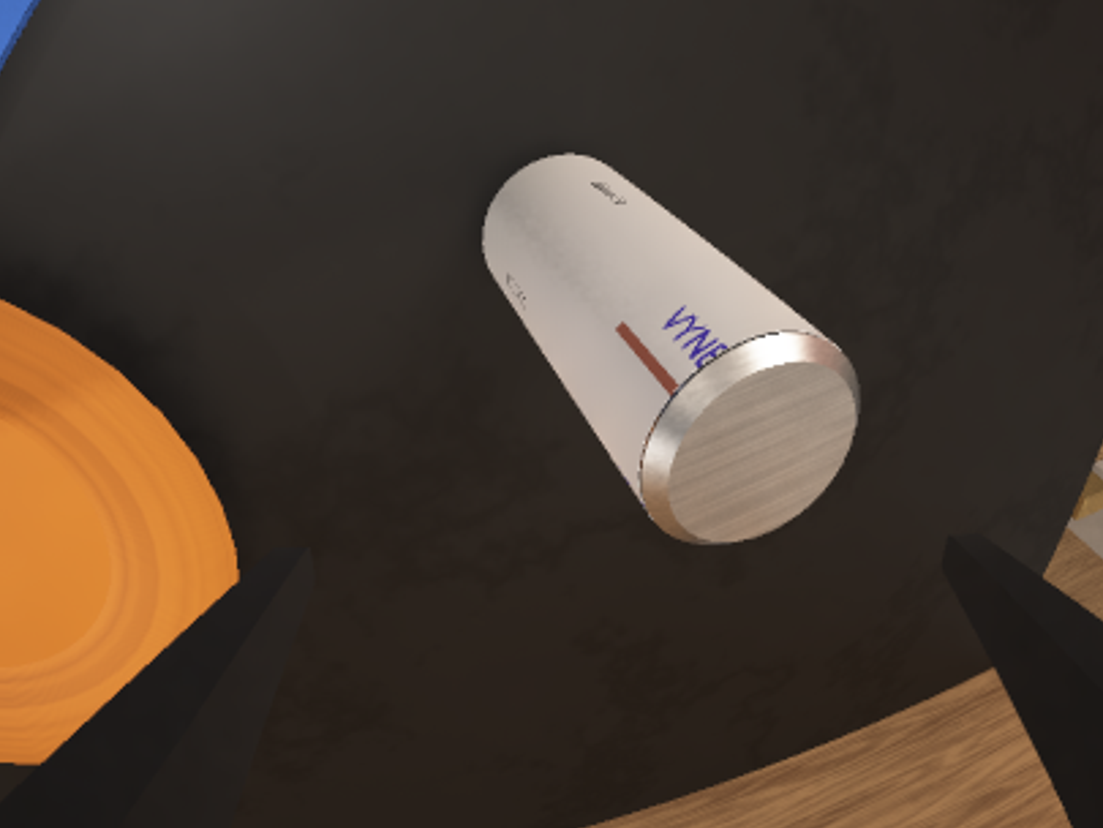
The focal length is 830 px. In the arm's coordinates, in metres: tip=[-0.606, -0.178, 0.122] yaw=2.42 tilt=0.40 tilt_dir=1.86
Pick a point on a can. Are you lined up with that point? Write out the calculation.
Can: at (671, 352)
Going straight down, the gripper lands at: (436, 224)
Error right in the image ≈ 0.023 m
Error up in the image ≈ 0.013 m (measured in the arm's xy plane; from this camera angle, the point appears below the landing spot)
Image right, in the arm's axes = (cos(yaw), sin(yaw)) = (cos(2.42), sin(2.42)) = (-0.751, 0.661)
Image up, in the arm's axes = (-sin(yaw), cos(yaw)) = (-0.661, -0.751)
Move = error right * image right + error up * image up = 0.023 * (-0.751, 0.661) + 0.013 * (-0.661, -0.751) = (-0.026, 0.005) m
New position = tip + move = (-0.606, -0.178) + (-0.026, 0.005) = (-0.632, -0.173) m
Distance to move = sqrt((-0.026)^2 + 0.005^2) = 0.026 m
Lined up (within 0.02 m)? 0.026 >= 0.02, so no
